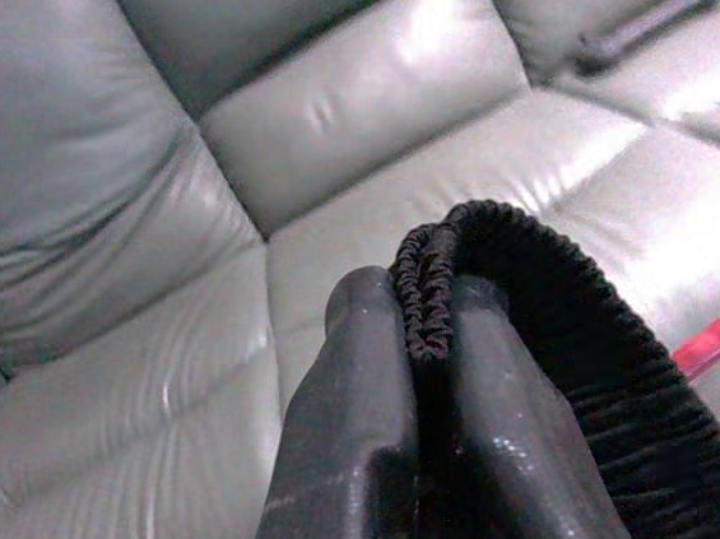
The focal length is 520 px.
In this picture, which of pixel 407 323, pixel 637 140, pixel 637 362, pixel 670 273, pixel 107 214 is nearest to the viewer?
pixel 407 323

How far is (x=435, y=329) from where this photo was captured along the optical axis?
6.7cm

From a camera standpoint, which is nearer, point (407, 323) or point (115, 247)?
point (407, 323)

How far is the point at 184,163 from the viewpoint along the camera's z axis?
31.59 inches

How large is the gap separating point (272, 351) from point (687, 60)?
637 millimetres

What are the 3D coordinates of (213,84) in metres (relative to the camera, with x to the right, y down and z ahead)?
(-0.228, -0.287, 0.802)

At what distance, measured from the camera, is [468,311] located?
0.071 meters

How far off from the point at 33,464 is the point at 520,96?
82.4 centimetres

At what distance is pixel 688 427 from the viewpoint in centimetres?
9.7

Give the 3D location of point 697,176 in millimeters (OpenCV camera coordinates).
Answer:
(330, -91, 491)

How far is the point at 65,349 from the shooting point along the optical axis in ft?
2.567

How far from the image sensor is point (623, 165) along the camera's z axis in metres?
0.559

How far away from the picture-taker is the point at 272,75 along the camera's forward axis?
0.802m

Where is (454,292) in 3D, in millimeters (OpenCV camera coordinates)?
(14, 4, 79)

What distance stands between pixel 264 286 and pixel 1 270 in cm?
38.1

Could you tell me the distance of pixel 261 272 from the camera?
73.4 cm

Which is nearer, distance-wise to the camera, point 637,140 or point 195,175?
point 637,140

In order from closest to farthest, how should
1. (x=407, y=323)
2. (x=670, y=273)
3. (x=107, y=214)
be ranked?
(x=407, y=323) → (x=670, y=273) → (x=107, y=214)

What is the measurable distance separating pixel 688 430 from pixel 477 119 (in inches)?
29.20

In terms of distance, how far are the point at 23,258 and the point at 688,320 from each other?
0.818 m

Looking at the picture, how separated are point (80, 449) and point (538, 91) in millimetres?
793

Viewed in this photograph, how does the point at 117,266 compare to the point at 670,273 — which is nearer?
the point at 670,273

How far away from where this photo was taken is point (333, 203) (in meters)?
0.780
